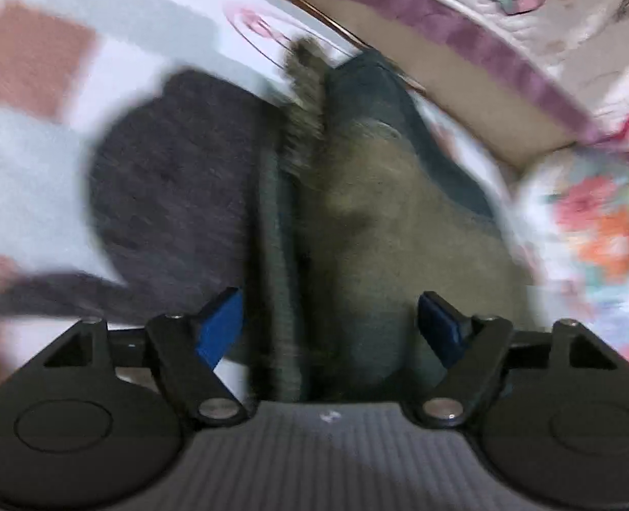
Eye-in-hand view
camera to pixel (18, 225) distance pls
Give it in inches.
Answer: 4.3
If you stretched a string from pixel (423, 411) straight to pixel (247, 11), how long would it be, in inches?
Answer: 12.0
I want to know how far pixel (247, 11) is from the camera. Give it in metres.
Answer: 0.257
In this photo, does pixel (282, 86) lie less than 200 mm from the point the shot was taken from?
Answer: No.
